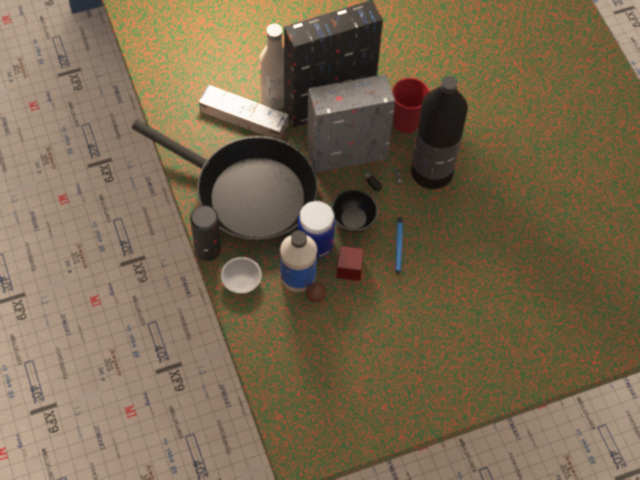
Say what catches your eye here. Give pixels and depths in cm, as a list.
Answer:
- pan (249, 183): 256.4 cm
- bottle (272, 69): 253.3 cm

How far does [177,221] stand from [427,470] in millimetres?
1001

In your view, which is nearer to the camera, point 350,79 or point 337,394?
point 337,394

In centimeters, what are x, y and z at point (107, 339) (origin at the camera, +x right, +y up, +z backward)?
(-57.6, -27.0, -341.5)

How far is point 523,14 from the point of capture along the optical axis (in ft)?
9.166

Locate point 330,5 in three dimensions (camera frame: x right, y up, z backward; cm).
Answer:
(2.3, 52.0, -279.3)

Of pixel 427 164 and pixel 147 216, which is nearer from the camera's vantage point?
pixel 427 164

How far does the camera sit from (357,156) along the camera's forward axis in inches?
101.10

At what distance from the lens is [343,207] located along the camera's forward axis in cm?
253.7

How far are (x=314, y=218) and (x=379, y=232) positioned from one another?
0.179 metres

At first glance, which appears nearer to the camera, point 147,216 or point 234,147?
point 234,147

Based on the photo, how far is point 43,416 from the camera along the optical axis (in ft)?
10.844

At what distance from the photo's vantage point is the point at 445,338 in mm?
2414

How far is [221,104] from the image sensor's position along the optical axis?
261.6 cm

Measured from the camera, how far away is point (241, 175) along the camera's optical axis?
2572 millimetres

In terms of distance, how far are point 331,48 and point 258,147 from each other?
27.3cm

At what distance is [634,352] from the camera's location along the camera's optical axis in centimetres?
241.0

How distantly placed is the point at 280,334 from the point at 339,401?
0.176m
